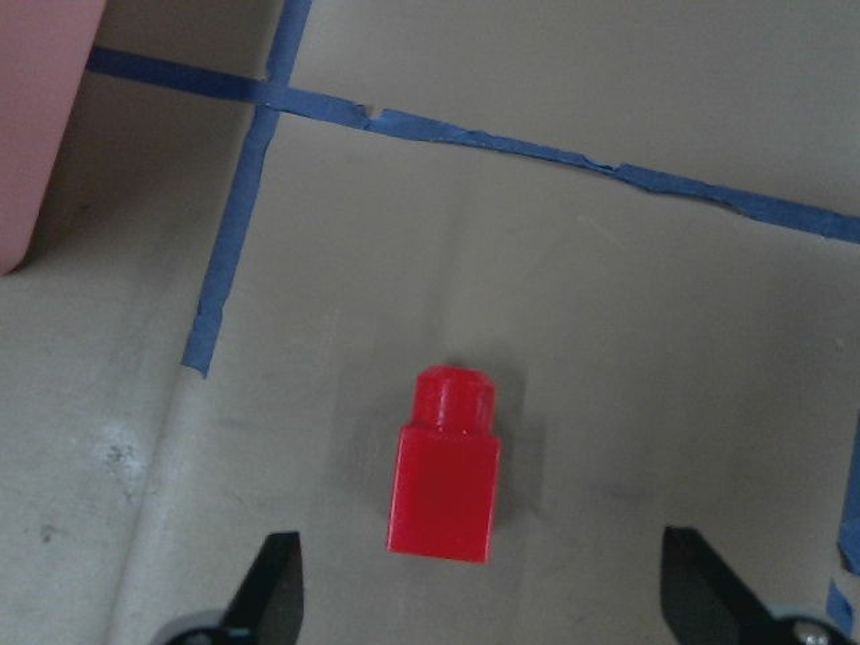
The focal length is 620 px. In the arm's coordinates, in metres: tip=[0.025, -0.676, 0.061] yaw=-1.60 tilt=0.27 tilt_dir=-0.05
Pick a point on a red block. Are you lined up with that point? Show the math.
Red block: pixel (444, 500)
Spot straight below the gripper: (472, 529)
Error right in the picture ≈ -0.008 m
Error up in the picture ≈ 0.009 m
Picture right, in the arm's axes = (cos(yaw), sin(yaw)) = (cos(-1.60), sin(-1.60)) = (-0.029, -1.000)
Picture up, in the arm's axes = (-sin(yaw), cos(yaw)) = (1.000, -0.029)
Move = error right × picture right + error up × picture up = -0.008 × (-0.029, -1.000) + 0.009 × (1.000, -0.029) = (0.009, 0.008) m
Target = tip + move = (0.025, -0.676) + (0.009, 0.008) = (0.034, -0.668) m
Distance to move = √(0.009² + 0.008²) = 0.012 m
Lined up (within 0.02 m)? 0.012 < 0.02, so yes
